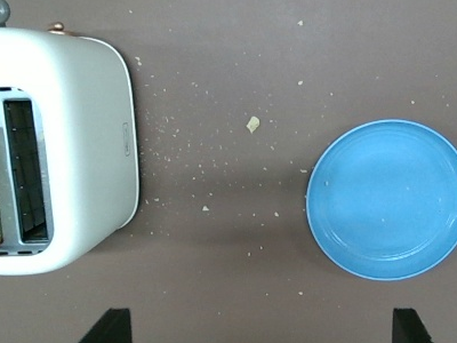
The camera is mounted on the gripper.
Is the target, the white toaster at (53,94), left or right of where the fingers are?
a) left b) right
a)

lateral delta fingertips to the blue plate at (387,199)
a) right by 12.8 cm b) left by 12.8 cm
a)

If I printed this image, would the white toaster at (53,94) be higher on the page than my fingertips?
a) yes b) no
a)

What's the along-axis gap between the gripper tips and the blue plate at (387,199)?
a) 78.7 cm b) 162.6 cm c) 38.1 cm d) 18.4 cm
c)

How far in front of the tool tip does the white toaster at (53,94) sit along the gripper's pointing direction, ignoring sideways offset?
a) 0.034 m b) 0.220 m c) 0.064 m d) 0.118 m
b)

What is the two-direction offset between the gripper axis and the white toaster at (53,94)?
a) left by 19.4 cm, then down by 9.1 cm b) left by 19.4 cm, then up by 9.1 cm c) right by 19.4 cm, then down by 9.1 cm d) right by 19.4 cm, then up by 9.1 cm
b)

